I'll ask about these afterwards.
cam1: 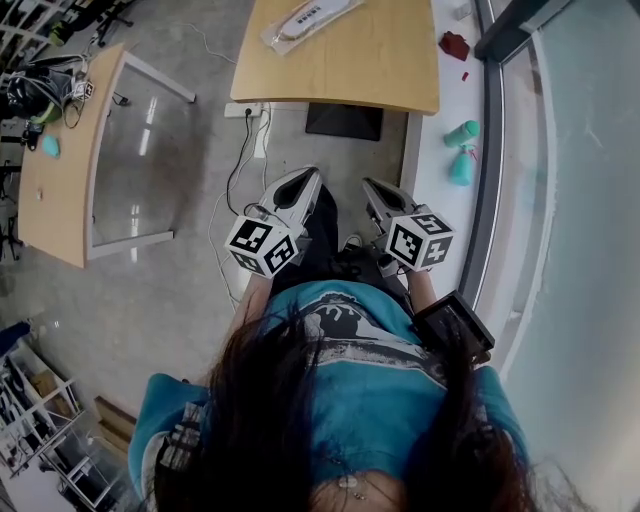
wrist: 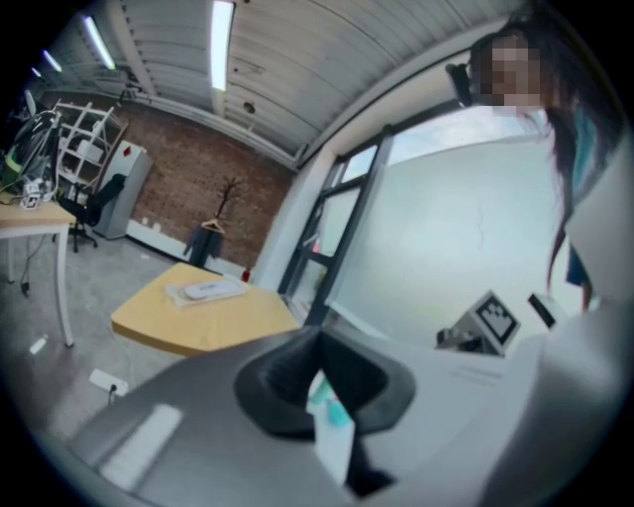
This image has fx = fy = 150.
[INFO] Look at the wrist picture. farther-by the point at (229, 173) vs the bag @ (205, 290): 1.83 meters
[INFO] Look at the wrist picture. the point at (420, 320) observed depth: 0.60 meters
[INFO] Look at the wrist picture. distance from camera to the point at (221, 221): 2.40 meters
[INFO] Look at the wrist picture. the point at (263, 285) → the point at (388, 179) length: 1.80 meters
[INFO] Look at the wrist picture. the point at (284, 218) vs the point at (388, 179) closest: the point at (388, 179)
